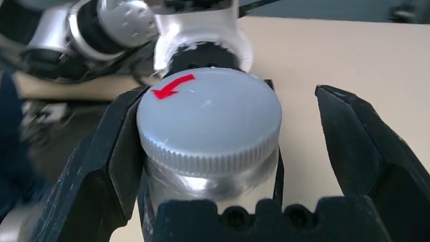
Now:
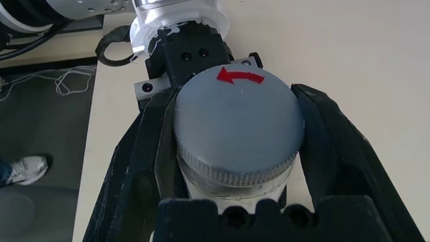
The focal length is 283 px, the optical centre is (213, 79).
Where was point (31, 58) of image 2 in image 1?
[95, 92]
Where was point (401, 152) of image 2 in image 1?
out of view
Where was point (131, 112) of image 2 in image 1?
hidden
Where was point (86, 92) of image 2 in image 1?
hidden
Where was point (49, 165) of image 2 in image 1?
hidden
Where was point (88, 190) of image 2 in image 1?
hidden
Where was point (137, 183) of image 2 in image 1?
on the gripper
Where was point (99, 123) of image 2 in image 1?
hidden
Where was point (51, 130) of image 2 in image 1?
hidden
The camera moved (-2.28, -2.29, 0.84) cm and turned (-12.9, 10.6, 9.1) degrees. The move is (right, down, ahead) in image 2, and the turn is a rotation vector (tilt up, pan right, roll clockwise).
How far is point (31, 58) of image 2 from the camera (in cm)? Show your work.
In image 1: (95, 92)
Lens distortion: small
With the camera's turn undone = (95, 92) rotated by (12.9, -10.6, -9.1) degrees = (25, 51)
Shift in y = 51 - 58 = -7 px, too small to triangulate
Depth ≈ 108.7 cm
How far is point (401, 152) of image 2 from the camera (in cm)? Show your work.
In image 1: out of view, so can't triangulate
Depth ≈ 31.2 cm
